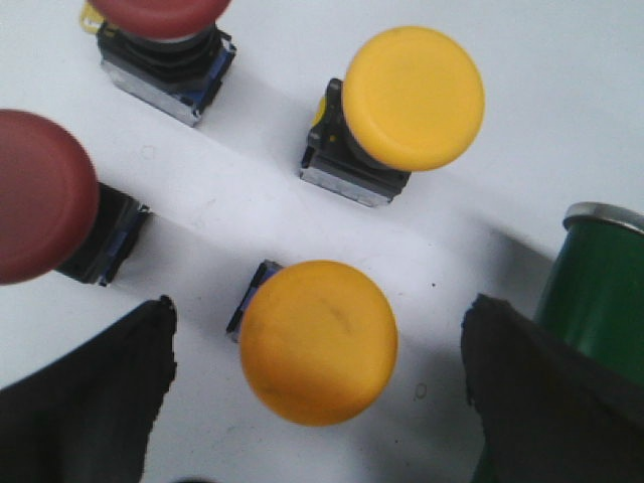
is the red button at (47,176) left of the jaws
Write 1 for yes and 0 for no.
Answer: 1
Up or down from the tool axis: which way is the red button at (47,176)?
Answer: up
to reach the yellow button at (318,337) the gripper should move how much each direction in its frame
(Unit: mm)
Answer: left by 1, then up by 4, then forward by 4
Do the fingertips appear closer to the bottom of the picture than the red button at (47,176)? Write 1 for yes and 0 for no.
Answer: 1
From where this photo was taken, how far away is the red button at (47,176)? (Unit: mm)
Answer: 110
